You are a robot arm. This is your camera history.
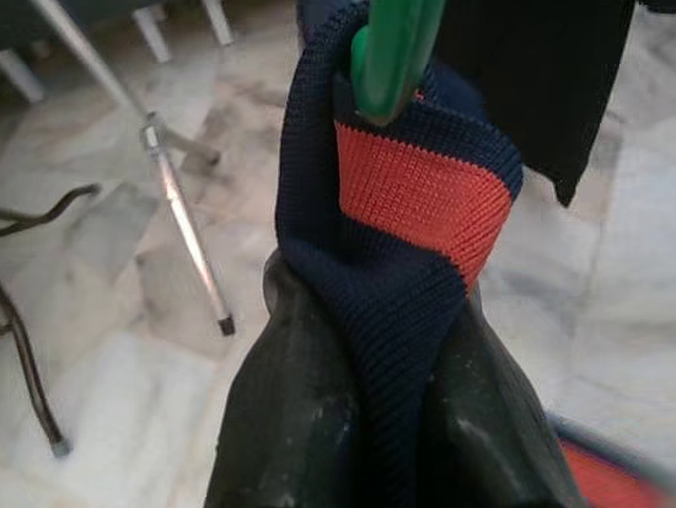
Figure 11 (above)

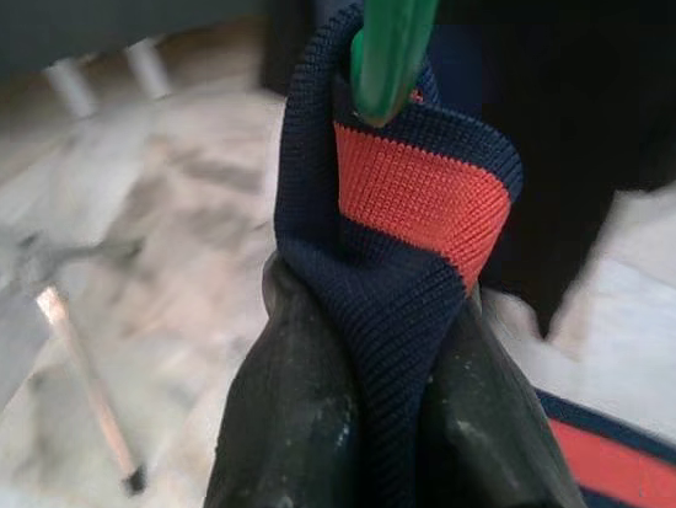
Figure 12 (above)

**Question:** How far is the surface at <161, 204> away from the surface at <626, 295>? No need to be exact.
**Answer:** About 88 cm.

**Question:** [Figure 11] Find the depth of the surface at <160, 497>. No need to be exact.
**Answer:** About 77 cm.

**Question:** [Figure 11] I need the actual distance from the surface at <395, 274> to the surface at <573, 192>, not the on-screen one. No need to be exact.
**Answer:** About 88 cm.

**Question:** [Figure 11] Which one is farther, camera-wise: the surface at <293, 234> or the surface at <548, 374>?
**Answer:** The surface at <548, 374>.

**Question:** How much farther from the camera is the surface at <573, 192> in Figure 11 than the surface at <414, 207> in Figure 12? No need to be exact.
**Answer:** 78 cm.

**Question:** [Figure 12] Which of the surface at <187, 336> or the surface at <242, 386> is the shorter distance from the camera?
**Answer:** The surface at <242, 386>.

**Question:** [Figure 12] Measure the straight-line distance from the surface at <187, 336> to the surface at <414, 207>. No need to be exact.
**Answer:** About 83 cm.

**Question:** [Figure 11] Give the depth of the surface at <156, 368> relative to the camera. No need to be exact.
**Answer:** About 87 cm.

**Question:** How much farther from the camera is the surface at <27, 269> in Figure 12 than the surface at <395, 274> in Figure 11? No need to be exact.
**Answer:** 67 cm.

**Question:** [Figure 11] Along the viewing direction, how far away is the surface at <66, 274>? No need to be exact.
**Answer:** About 101 cm.

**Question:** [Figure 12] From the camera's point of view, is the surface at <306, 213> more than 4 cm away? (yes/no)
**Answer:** Yes.

